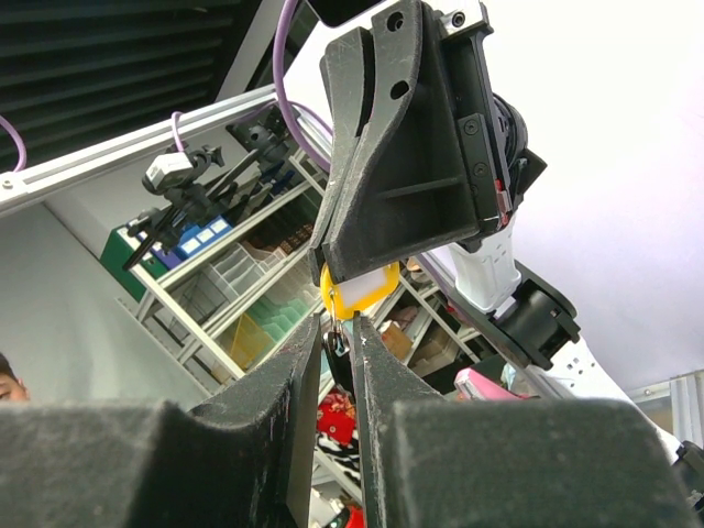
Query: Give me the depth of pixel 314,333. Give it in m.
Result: Roughly 0.12 metres from the viewpoint.
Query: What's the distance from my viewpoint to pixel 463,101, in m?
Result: Looks like 0.19 metres.
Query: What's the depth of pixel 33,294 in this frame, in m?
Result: The depth is 2.23 metres.
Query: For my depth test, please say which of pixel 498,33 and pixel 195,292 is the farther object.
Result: Pixel 195,292 is farther.
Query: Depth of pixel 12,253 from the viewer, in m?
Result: Roughly 2.28 metres from the viewpoint.
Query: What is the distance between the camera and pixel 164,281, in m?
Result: Its depth is about 2.02 metres.
